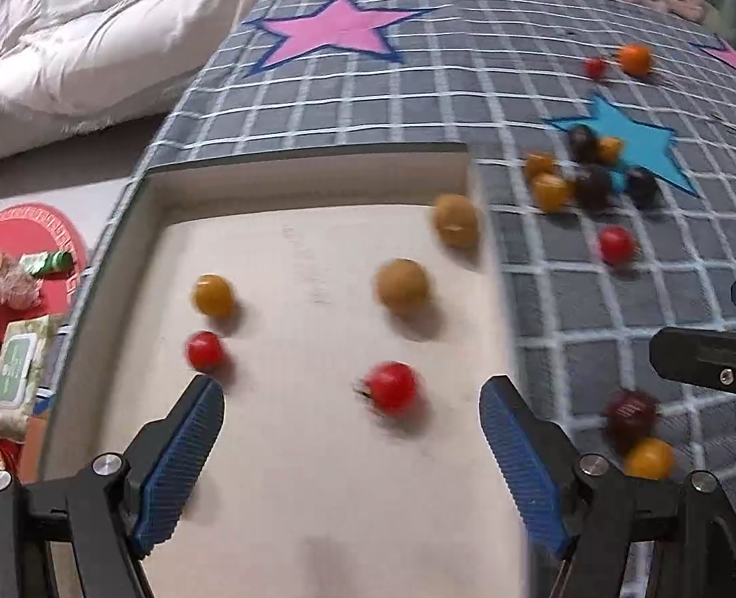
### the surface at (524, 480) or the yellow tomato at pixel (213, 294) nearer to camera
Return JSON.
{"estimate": "surface at (524, 480)"}

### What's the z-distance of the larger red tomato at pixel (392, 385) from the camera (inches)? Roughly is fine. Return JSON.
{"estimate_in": 6}

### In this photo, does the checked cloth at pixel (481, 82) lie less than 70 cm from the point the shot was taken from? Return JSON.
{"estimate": true}

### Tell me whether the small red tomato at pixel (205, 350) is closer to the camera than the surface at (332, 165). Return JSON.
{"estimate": true}

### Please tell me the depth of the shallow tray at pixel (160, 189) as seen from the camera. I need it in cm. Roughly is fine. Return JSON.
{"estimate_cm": 24}

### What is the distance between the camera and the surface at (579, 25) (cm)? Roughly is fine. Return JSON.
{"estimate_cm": 37}

